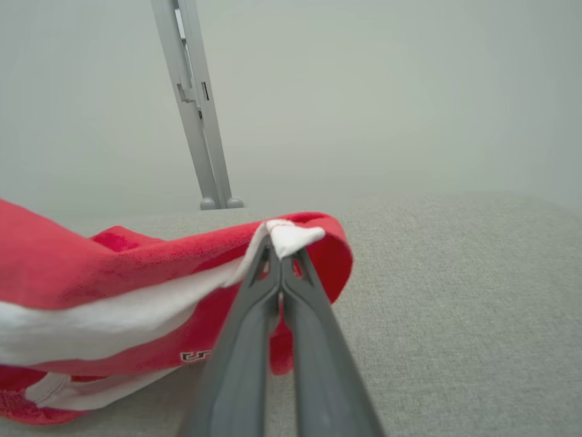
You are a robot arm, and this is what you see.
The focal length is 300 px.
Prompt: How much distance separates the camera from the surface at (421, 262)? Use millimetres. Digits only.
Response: 292

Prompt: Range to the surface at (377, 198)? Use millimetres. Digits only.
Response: 419

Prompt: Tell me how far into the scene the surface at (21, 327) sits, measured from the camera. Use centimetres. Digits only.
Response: 9.8

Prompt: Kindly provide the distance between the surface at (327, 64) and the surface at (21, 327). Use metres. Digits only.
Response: 0.611

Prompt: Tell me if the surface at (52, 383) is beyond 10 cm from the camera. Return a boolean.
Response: true

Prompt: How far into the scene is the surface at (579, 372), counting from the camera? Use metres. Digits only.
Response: 0.196

